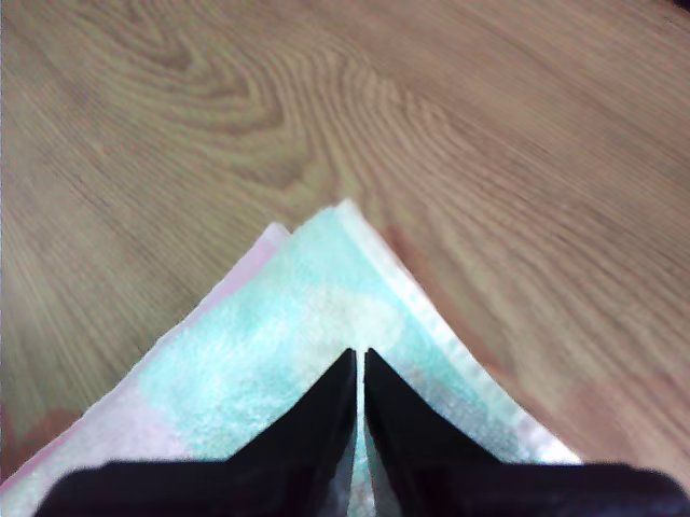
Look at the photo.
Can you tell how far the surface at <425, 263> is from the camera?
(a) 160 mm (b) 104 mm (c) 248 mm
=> a
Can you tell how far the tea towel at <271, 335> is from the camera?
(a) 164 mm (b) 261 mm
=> a
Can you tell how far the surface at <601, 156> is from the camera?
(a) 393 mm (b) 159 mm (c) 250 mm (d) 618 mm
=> b
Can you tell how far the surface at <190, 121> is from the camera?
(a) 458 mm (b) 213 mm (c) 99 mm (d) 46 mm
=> b
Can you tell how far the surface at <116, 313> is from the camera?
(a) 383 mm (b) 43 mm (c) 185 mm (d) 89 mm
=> c
